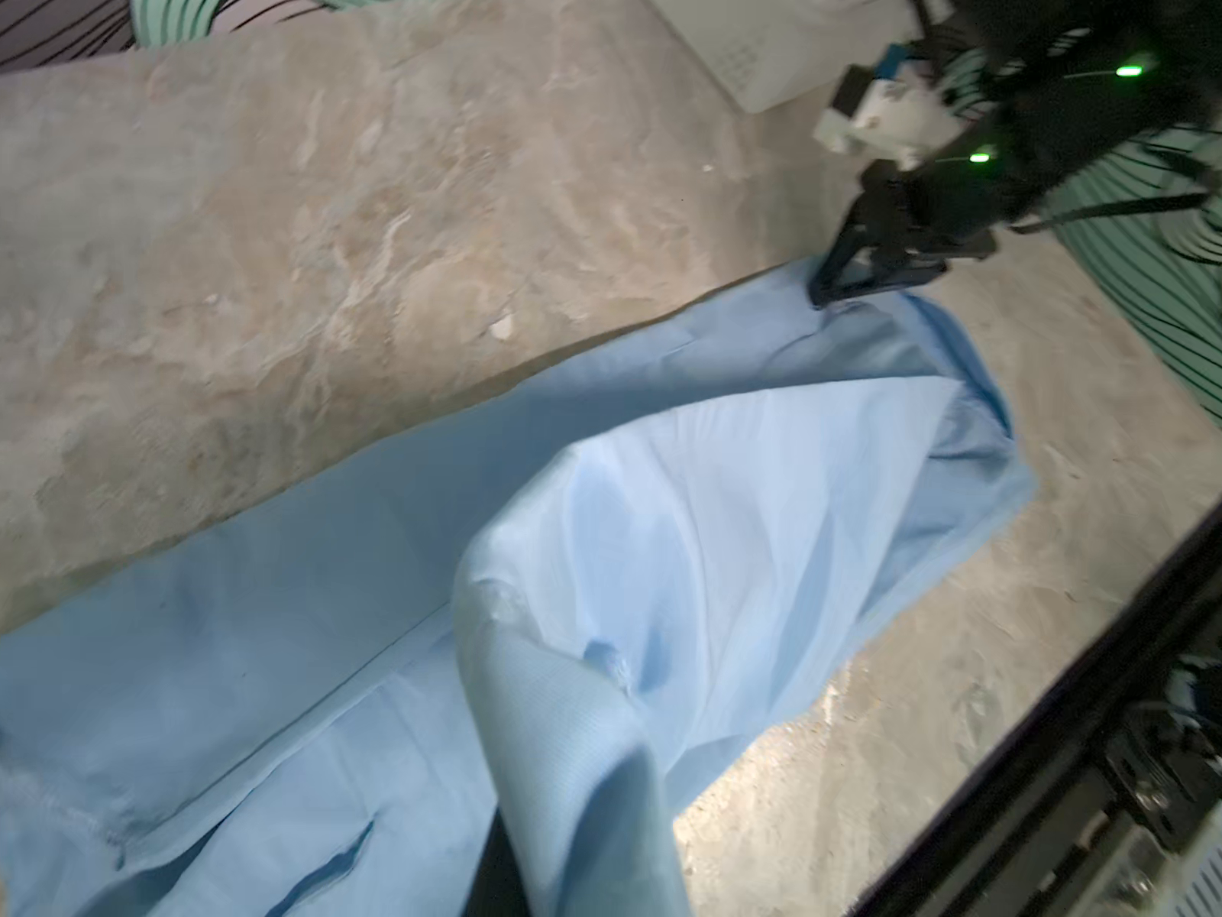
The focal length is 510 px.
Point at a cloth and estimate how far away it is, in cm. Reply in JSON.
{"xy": [222, 724], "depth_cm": 25.8}
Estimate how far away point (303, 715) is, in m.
0.263
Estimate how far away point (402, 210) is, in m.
0.383
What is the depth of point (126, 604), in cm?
26.1
